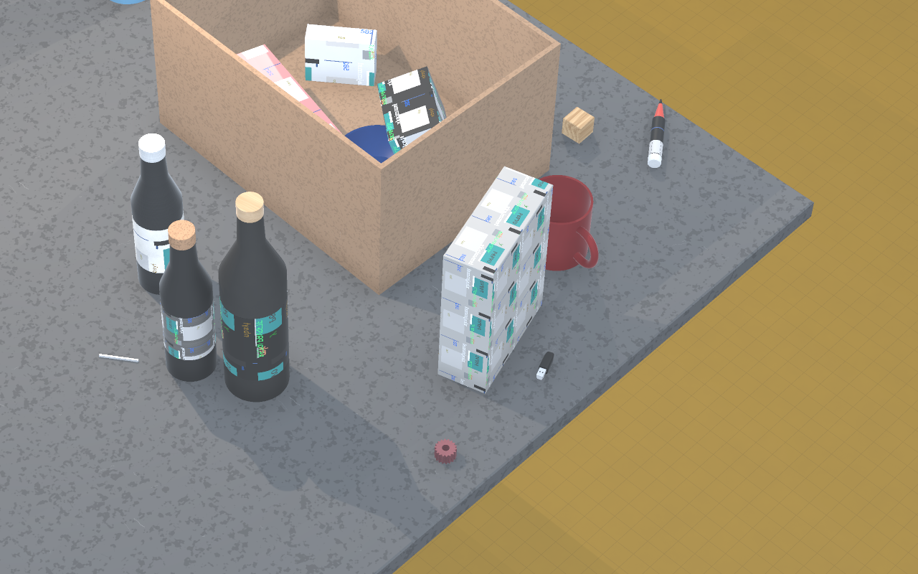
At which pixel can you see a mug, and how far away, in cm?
[570,224], 291.6 cm

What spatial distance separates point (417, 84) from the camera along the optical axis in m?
3.009

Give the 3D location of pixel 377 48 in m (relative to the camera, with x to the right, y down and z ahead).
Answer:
(-0.107, -0.314, 3.213)

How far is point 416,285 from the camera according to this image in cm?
295.4

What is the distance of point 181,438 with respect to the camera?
2.791m

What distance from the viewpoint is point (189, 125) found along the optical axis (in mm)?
3060

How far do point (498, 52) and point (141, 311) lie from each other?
0.542 meters

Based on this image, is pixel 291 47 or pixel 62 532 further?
pixel 291 47

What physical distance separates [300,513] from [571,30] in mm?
1623

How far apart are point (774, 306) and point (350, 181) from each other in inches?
44.07

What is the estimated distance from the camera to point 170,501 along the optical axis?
2.734m

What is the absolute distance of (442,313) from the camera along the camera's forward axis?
9.115 ft

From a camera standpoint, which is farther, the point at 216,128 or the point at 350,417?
the point at 216,128

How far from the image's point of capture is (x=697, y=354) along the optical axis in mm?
3699

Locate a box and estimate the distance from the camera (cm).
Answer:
[493,279], 269.5 cm

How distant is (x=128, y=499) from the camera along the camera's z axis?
273.3 centimetres

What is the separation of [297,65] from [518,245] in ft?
1.905

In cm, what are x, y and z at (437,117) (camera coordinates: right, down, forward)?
(-2.6, -20.4, 294.5)

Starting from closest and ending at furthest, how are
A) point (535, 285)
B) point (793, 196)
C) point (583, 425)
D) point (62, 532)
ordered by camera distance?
1. point (62, 532)
2. point (535, 285)
3. point (793, 196)
4. point (583, 425)
